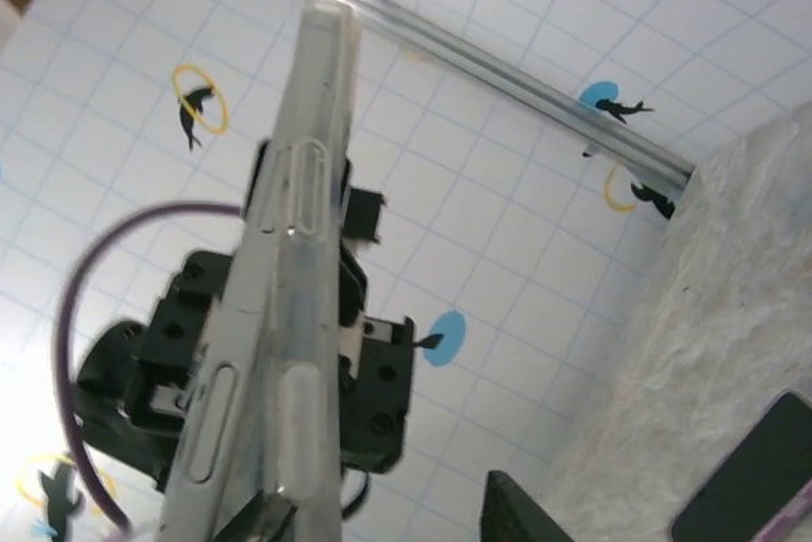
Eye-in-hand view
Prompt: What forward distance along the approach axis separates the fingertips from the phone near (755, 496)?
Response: Roughly 20.0 centimetres

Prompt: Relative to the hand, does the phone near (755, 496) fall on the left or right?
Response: Right

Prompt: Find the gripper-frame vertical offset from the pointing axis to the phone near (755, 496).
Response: Down: 20.1 centimetres

